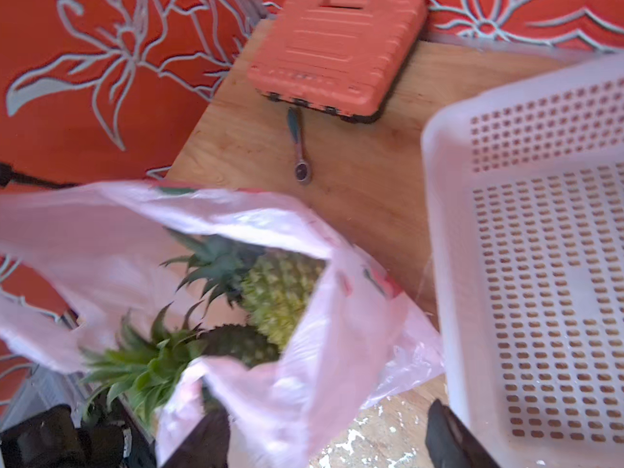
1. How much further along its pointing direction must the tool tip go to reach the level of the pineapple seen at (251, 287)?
23.0 centimetres
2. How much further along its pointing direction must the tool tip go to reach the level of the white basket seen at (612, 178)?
27.9 centimetres
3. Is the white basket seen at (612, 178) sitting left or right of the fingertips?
right
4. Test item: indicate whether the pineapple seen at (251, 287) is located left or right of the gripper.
left
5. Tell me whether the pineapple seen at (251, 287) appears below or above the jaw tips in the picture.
above
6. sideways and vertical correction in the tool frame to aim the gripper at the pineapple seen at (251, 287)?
left: 8.8 centimetres, then down: 11.1 centimetres
